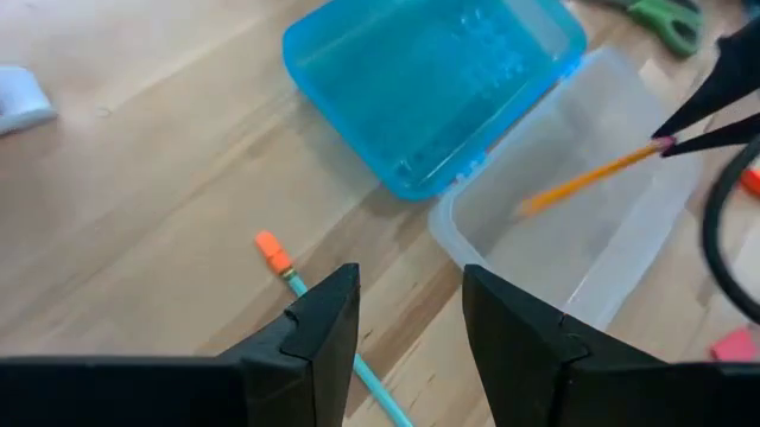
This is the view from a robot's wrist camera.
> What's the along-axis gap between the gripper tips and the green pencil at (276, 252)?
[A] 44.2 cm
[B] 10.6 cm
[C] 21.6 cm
[B]
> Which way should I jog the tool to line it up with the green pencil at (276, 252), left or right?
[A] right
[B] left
[B]
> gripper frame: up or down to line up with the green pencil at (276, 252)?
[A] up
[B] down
[B]
